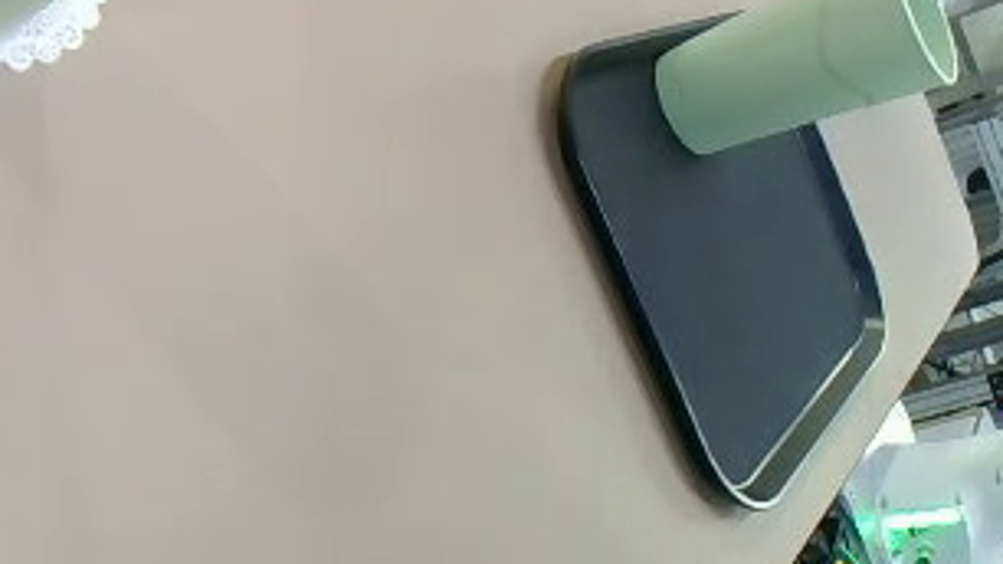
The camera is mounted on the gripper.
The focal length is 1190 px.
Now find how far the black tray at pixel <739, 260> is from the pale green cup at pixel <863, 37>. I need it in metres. roughly 0.170 m
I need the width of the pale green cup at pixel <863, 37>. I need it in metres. I'd put it at 0.065 m.
